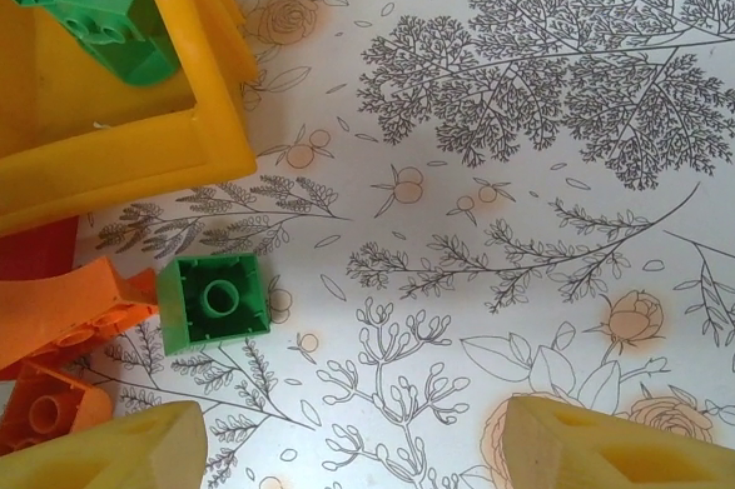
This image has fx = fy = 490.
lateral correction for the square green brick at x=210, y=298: 51 millimetres to the left
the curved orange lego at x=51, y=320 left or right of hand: left
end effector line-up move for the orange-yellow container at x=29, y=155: 116 millimetres to the left and 24 millimetres up
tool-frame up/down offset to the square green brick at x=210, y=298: 25 millimetres down
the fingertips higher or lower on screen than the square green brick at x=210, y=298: lower
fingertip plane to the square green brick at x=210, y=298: 84 millimetres
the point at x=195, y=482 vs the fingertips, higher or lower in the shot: lower
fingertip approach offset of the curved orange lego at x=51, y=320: 76 millimetres
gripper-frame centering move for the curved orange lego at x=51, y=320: 107 millimetres to the left and 29 millimetres down
